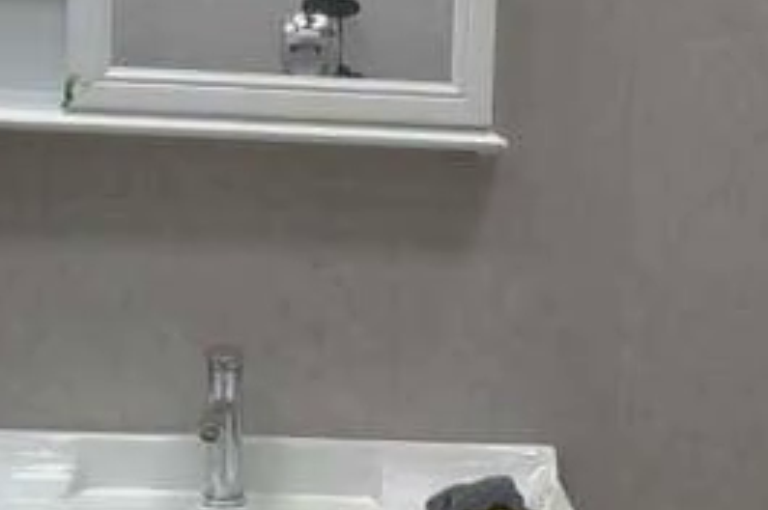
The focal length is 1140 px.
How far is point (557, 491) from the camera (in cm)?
133.6
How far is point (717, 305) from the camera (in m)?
1.464
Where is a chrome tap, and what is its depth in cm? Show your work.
Location: (221, 418)
Endpoints: (219, 348), (222, 505)
Apparent size = sqrt((222 - 219)^2 + (505 - 348)^2) = 157 px
Physical size ≈ 19.0 cm
Distance = focal length * physical size / apparent size = 1140 * 19.0 / 157 = 138.0 cm
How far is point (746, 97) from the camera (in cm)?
144.1
